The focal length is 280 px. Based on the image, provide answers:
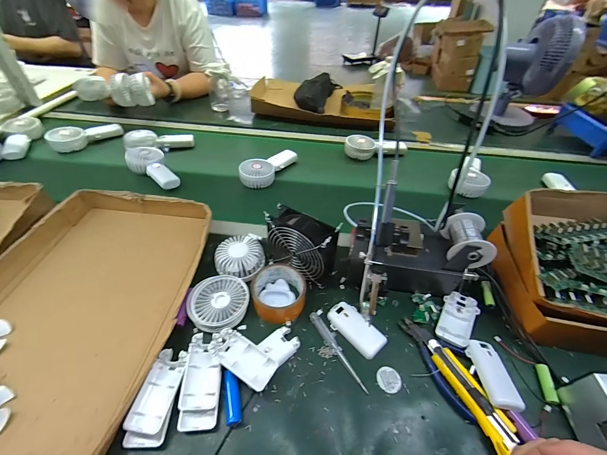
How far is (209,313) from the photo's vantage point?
0.435 metres

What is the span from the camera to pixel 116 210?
609 mm

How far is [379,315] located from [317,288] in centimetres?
11.3

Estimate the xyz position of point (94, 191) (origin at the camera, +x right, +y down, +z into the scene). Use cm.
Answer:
(-43.7, -7.6, 59.0)

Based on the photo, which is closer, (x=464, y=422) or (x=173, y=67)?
(x=464, y=422)

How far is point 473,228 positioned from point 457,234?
2.4 centimetres

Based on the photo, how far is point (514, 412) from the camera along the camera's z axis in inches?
14.22

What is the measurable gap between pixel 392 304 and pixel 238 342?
0.260 m

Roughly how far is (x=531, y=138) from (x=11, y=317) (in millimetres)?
1456

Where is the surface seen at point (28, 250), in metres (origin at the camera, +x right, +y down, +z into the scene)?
(-0.494, 0.042, 0.508)

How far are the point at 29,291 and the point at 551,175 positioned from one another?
1161 millimetres

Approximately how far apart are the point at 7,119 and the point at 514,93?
1572 millimetres

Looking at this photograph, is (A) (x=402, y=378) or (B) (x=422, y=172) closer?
(A) (x=402, y=378)

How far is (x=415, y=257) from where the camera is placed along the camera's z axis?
47.1cm

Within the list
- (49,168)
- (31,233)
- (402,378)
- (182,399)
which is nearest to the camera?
(182,399)

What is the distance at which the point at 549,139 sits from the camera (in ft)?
3.314

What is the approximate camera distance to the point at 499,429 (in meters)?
0.354

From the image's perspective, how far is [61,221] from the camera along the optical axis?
56.7 cm

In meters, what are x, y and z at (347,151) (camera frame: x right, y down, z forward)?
(0.127, -0.219, 0.815)

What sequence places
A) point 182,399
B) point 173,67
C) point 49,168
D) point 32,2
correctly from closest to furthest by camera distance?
point 182,399, point 49,168, point 173,67, point 32,2

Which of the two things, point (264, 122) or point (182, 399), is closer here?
point (182, 399)

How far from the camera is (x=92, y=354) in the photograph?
16.38 inches

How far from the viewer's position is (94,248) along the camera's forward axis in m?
0.546
